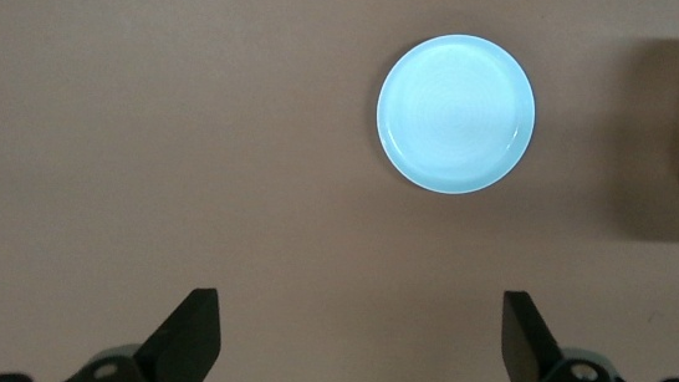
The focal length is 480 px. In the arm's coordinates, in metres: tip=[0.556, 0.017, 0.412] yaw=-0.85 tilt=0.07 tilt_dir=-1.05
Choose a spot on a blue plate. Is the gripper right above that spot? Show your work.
Blue plate: pixel (457, 112)
Going straight down, the gripper lands at: (358, 152)
Error right in the image ~ 0.118 m
Error up in the image ~ 0.045 m
Image right, in the arm's axes = (cos(yaw), sin(yaw)) = (cos(-0.85), sin(-0.85)) = (0.660, -0.751)
Image up, in the arm's axes = (-sin(yaw), cos(yaw)) = (0.751, 0.660)
Move = error right * image right + error up * image up = 0.118 * (0.660, -0.751) + 0.045 * (0.751, 0.660) = (0.112, -0.059) m
New position = tip + move = (0.556, 0.017) + (0.112, -0.059) = (0.668, -0.042) m
Distance to move = sqrt(0.112**2 + (-0.059)**2) = 0.127 m
Lined up (within 0.02 m)? 0.127 >= 0.02, so no
